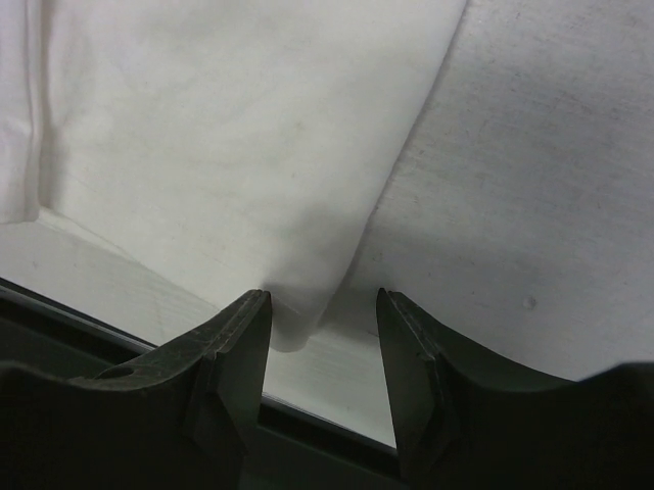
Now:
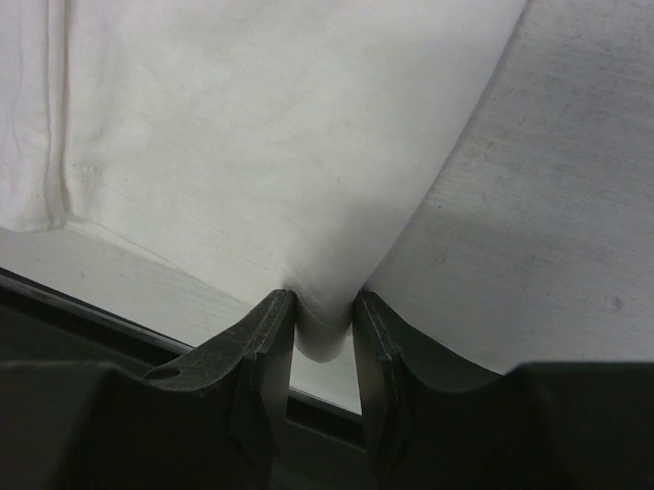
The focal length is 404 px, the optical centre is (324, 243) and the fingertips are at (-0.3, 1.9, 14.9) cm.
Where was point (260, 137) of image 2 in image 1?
[217, 134]
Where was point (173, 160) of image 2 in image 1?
[134, 152]
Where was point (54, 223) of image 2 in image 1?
[29, 214]
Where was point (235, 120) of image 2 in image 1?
[195, 117]
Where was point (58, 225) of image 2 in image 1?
[32, 216]
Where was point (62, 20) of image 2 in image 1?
[40, 10]
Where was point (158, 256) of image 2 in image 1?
[117, 247]
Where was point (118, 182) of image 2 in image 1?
[79, 171]
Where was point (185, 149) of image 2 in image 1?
[146, 142]
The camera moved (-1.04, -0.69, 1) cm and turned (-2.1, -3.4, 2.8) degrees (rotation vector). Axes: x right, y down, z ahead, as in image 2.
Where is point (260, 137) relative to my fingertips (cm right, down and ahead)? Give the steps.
In image 1: (217, 134)
Lens distortion: small
Without the rotation = (217, 134) rotated by (2.1, 3.4, -2.8) degrees = (236, 124)
Disparity in x = 236 - 260 = -24 px
Pixels from centre = 236 - 324 = -88 px
Depth = (focal length · move right - pixels from centre · move ahead) / disparity = (404 · (-1.04) - (-88) · 1) / (-24) = (-420.16 - (-88)) / (-24) = -332.16 / (-24) = 13.8 cm
Right of the camera = (x - centre x) · depth / focal length = (260 - 324) · 13.8 / 404 = -2.2 cm
Down from the camera = (y - centre y) · depth / focal length = (137 - 243) · 13.8 / 404 = -3.6 cm
Offset = (right, down, depth) - fingertips = (-2.2, -3.6, 13.8) - (-0.3, 1.9, 14.9) = (-1.9, -5.5, -1.1) cm
Would closing now pinch that exact spot? no
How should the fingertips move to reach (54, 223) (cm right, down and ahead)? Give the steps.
In image 1: (29, 214)
Lens distortion: small
Without the rotation = (29, 214) rotated by (2.1, 3.4, -2.8) degrees = (62, 214)
Disparity in y = 214 - 223 = -9 px, too small to triangulate
Depth by eye ≈ 16.8 cm
Right of the camera ≈ -11.4 cm
Down from the camera ≈ -0.9 cm
Offset = (right, down, depth) - fingertips = (-11.4, -0.9, 16.8) - (-0.3, 1.9, 14.9) = (-11.1, -2.8, 1.9) cm
Would closing now pinch that exact spot? no
